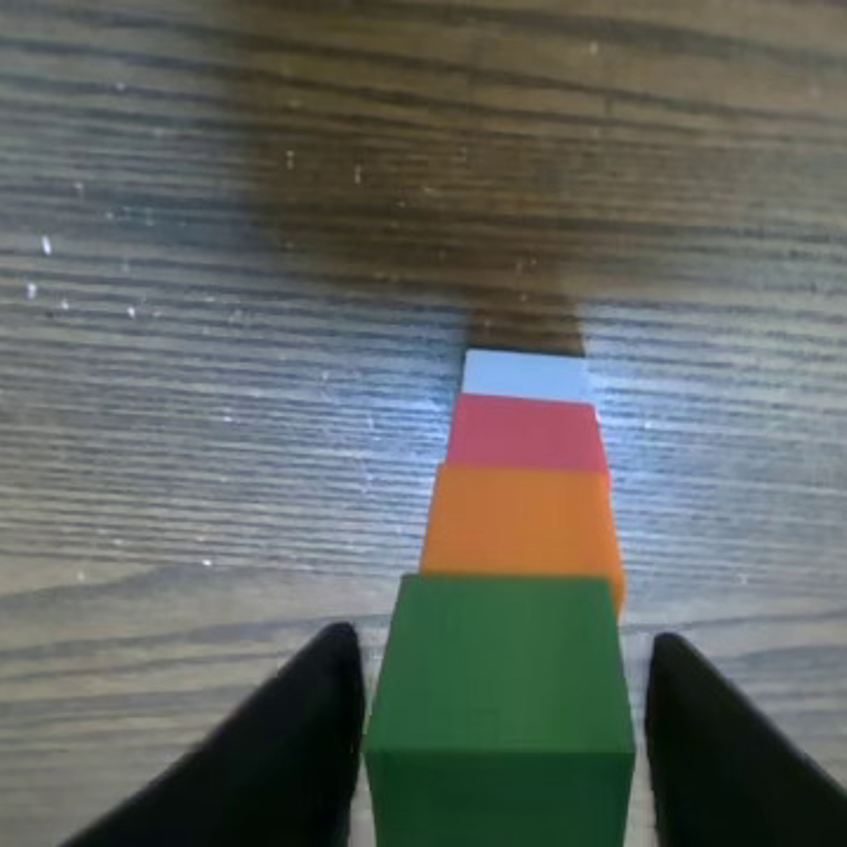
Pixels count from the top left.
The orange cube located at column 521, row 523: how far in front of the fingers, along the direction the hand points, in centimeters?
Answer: Around 1.5 centimeters forward.
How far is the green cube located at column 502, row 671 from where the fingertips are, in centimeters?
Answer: 1.7 centimeters in a straight line.
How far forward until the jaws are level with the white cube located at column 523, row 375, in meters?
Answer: Around 0.068 meters to go.
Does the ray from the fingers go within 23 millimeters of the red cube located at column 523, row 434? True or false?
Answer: true
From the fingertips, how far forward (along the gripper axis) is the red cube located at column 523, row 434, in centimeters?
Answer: That'd be 4.0 centimeters.
